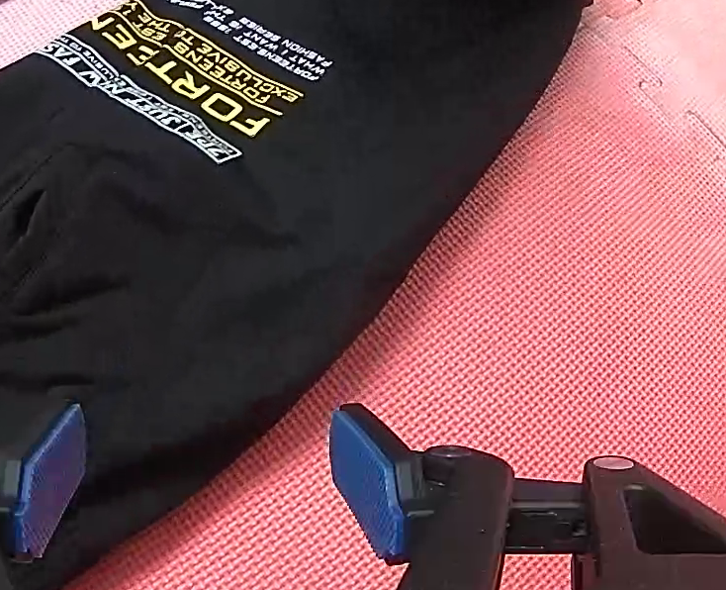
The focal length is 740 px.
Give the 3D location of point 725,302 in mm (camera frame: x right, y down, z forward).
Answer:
(252, 8, 479)

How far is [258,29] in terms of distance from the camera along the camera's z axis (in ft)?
1.479

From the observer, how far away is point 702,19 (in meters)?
0.569

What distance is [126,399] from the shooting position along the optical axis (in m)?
0.338

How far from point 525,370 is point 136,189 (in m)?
0.243

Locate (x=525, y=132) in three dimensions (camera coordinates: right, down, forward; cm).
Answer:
(11.3, -10.9, 50.1)

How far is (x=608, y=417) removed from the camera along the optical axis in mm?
436

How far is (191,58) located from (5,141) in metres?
0.126

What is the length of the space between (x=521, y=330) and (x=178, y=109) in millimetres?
240

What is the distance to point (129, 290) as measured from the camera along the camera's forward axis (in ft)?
1.171

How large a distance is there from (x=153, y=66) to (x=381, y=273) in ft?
0.603

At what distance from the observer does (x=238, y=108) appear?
425 mm

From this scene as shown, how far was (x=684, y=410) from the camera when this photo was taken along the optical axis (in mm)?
446

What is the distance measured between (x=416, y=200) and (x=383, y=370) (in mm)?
97

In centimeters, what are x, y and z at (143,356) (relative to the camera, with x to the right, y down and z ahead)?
(-10.3, 3.0, 34.8)

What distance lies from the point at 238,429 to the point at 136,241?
0.107 meters

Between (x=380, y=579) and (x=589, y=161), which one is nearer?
(x=380, y=579)

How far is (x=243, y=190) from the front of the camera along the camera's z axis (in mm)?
393

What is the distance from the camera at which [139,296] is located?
1.172 ft

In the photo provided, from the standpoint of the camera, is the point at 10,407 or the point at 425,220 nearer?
the point at 10,407

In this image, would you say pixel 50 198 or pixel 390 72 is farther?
pixel 390 72
